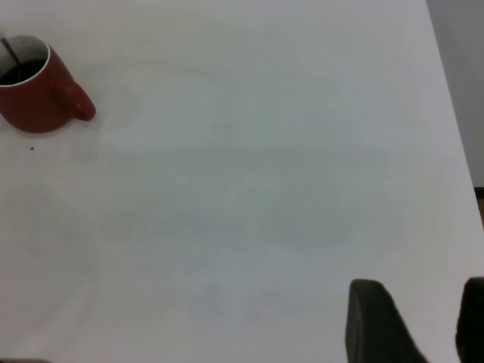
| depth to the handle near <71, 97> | 21 in |
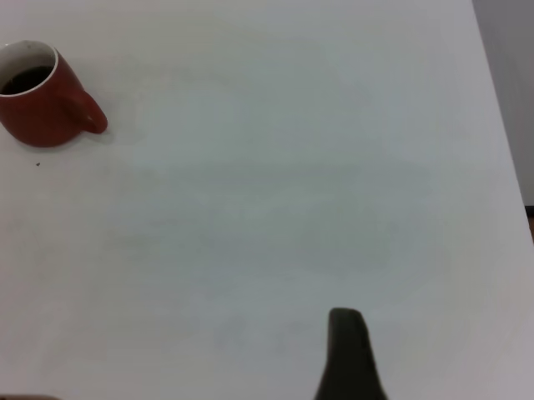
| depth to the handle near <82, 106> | 21 in |
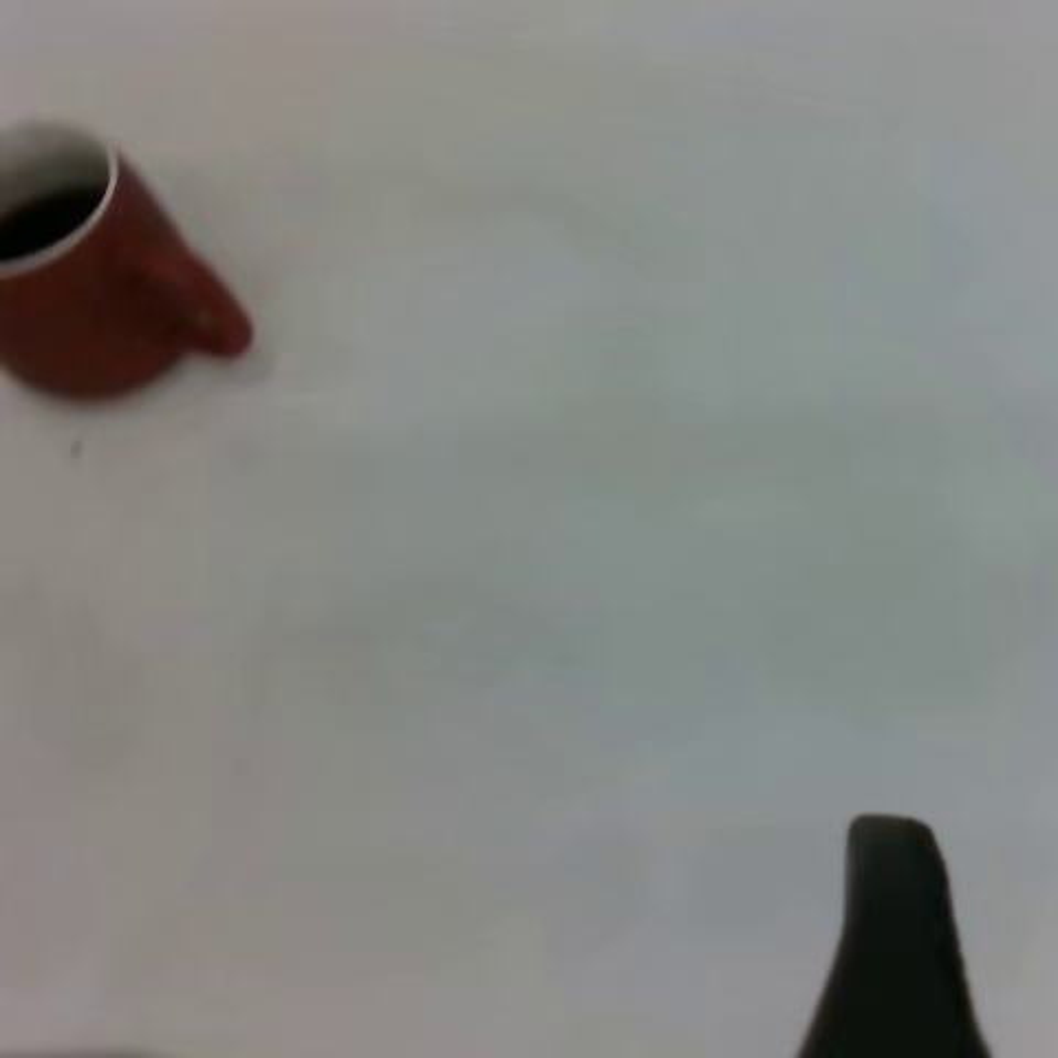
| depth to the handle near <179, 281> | 21 in |
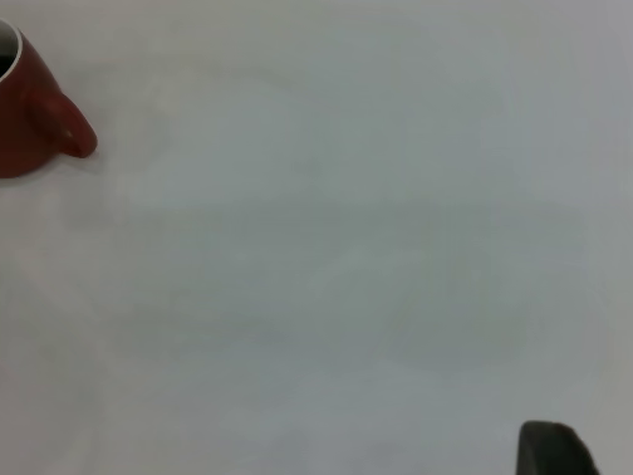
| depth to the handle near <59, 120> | 21 in |
